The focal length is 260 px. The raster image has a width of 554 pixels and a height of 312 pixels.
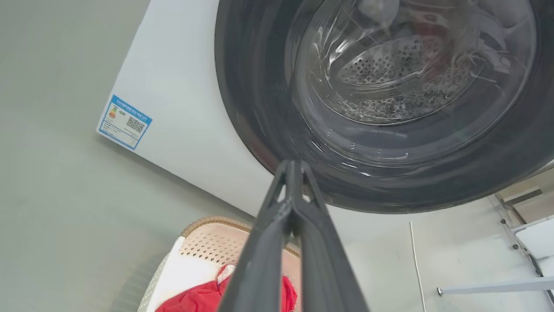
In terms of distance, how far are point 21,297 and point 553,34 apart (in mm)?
731

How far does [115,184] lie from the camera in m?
0.506

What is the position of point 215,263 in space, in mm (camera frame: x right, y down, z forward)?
(-114, 201, 487)

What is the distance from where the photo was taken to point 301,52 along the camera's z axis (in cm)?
34.0

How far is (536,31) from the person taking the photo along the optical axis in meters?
0.269

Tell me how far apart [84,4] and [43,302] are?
2.123 ft

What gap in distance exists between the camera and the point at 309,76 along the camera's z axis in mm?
372

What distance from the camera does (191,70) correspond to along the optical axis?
0.386 m

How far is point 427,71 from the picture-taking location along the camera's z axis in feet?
1.182

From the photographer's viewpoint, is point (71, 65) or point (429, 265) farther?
point (429, 265)

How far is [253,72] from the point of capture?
34.8 centimetres

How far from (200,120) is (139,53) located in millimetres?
132

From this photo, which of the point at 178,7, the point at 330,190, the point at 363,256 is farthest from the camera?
the point at 363,256

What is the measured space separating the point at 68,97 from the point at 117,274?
0.350 meters

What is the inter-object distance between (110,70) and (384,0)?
585 mm

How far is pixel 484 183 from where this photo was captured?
393mm

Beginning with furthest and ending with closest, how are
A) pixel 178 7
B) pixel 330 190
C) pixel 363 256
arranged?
pixel 363 256, pixel 330 190, pixel 178 7

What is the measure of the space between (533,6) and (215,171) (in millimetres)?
535

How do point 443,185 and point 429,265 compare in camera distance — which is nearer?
point 443,185

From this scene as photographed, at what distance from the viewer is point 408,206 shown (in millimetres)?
447

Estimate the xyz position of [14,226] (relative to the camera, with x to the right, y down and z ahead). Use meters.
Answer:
(-0.380, 0.102, 0.376)

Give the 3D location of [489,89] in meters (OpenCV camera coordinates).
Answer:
(0.298, -0.094, 0.344)

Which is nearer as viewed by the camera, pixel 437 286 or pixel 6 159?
pixel 6 159
